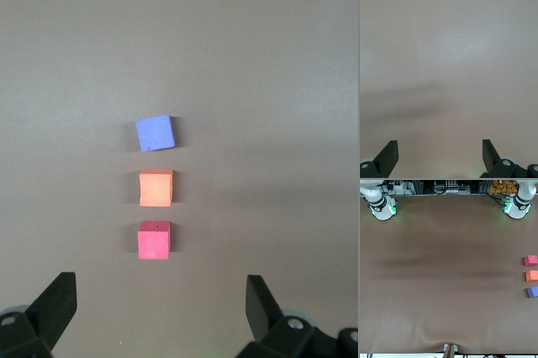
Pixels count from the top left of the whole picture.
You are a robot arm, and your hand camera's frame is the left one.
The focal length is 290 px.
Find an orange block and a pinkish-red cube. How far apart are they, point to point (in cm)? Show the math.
Orange block: pixel (155, 186), depth ≈ 55.1 cm
Pinkish-red cube: pixel (154, 239), depth ≈ 57.3 cm
Difference in the image plane ≈ 10.5 cm
Depth difference = 57.3 − 55.1 = 2.2 cm
Distance = √(difference in the image plane² + depth difference²) = √(10.5² + 2.2²) = 10.7 cm
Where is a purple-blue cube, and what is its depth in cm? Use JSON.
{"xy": [155, 133], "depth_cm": 53.1}
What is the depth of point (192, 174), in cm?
60.2
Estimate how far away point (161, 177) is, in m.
0.547
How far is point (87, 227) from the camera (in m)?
0.627
